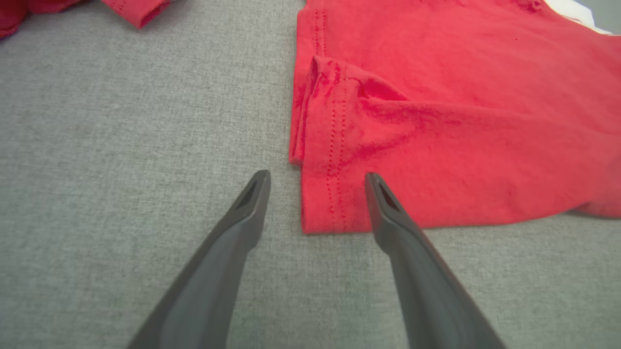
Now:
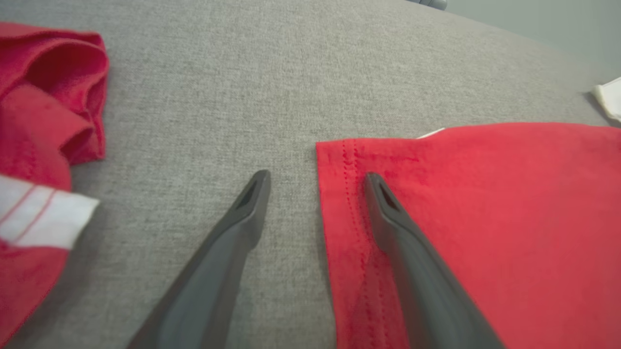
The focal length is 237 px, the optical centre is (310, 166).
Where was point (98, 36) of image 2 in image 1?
out of view
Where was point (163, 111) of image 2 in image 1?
out of view
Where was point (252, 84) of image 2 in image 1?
out of view
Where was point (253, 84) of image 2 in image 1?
out of view
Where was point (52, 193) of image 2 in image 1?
out of view
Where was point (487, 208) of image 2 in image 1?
[414, 25]
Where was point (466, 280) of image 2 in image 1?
[390, 44]
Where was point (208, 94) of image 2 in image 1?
out of view
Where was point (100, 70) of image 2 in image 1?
out of view
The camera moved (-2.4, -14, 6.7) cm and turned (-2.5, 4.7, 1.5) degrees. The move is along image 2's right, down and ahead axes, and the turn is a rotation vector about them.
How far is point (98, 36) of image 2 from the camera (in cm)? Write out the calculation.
In image 1: out of view, so can't triangulate
Depth: about 10.3 cm
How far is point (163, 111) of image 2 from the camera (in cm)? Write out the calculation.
In image 1: out of view, so can't triangulate
Depth: about 10.3 cm
